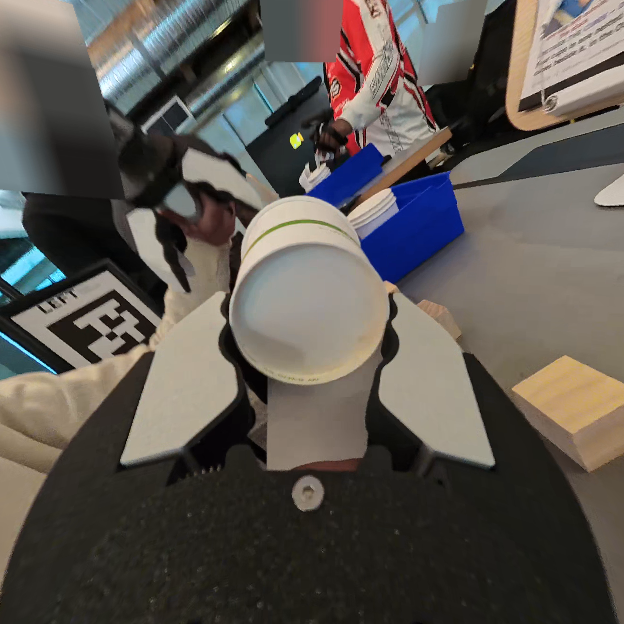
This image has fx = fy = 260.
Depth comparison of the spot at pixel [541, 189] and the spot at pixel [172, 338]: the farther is the spot at pixel [541, 189].
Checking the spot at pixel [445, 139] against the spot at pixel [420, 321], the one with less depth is the spot at pixel [420, 321].
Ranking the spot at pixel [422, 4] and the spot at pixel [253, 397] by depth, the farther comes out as the spot at pixel [422, 4].
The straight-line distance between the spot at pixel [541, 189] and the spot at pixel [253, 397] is 75 centimeters.
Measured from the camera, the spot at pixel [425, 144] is 78 centimeters away.
